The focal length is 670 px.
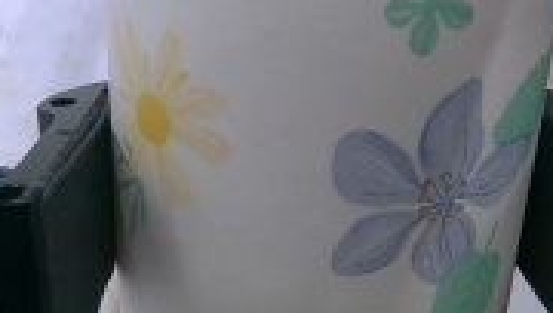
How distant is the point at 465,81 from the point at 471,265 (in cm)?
2.2

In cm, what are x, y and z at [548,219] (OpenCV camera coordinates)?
(3.5, 0.8, 8.8)

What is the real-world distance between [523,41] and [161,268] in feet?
0.152

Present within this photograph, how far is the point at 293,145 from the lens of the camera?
6.5 centimetres

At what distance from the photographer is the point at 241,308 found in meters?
0.073

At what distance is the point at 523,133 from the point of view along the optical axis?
74 millimetres

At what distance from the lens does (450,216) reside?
0.071m

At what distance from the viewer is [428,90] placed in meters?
0.064

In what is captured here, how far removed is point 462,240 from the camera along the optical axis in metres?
0.073

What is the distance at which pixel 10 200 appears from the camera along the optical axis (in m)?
0.069

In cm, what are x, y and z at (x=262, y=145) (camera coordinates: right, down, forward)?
(-0.1, -0.1, 6.5)

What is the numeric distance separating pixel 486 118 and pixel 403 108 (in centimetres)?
1.0

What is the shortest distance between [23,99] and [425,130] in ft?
0.528

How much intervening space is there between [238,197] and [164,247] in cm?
1.3

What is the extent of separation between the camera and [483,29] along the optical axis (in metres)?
0.064

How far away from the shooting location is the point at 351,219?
6.8 cm

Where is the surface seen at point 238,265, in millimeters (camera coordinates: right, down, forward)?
(-4, 11, 71)

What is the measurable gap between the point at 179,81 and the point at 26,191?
2.1 cm
